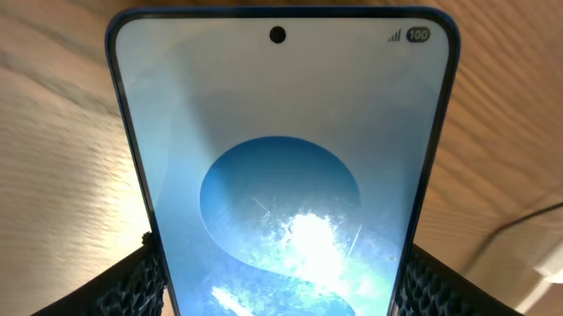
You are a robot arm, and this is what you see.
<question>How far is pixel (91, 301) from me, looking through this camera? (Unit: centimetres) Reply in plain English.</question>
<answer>That's 6.1 centimeters.</answer>
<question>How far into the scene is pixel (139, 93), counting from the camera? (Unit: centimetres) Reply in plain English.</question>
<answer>I'd estimate 6.5 centimeters.</answer>
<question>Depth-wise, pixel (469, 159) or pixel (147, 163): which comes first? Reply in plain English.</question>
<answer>It's pixel (147, 163).</answer>
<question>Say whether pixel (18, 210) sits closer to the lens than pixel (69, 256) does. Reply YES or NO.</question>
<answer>YES</answer>
